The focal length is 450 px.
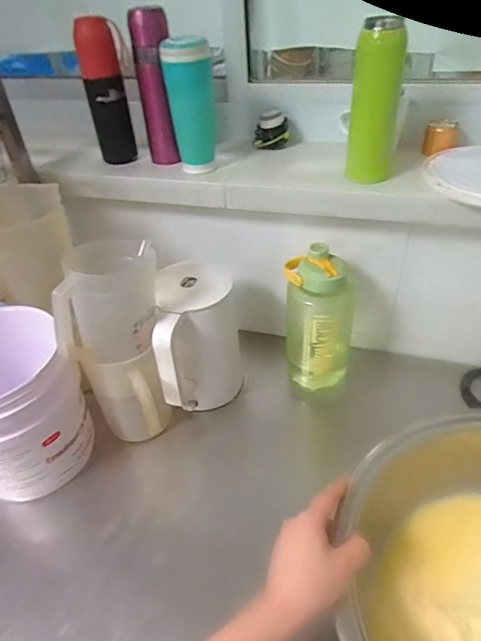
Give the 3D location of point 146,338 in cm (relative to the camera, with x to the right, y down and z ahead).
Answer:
(-13.9, 2.6, 66.1)

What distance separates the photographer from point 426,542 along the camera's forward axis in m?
0.53

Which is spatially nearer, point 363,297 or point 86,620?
point 86,620

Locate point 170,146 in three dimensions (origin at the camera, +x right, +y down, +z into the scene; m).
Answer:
(-0.127, -0.317, 0.813)

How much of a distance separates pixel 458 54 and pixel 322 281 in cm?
44.0

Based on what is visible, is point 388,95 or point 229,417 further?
point 229,417

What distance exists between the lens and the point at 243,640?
1.198 ft

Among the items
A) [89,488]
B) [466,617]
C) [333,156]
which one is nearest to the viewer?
[466,617]

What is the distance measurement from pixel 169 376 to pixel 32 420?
0.20 meters

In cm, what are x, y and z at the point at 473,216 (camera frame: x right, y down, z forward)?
(34.0, -15.2, 65.3)

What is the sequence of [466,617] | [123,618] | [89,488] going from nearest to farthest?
[466,617] → [123,618] → [89,488]

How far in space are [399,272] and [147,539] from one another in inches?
23.13

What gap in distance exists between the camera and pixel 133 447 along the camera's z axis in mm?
774

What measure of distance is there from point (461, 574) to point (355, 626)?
0.622 ft

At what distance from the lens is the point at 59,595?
59.2 cm

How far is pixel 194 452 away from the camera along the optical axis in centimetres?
76.7

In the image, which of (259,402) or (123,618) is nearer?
(123,618)

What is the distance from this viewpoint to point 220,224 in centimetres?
100.5

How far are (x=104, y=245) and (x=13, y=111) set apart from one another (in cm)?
31.5

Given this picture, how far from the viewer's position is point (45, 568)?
62.2 centimetres

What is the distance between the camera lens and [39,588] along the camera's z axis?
1.977 feet

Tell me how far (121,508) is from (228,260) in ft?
1.95

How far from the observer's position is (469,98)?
0.74 meters
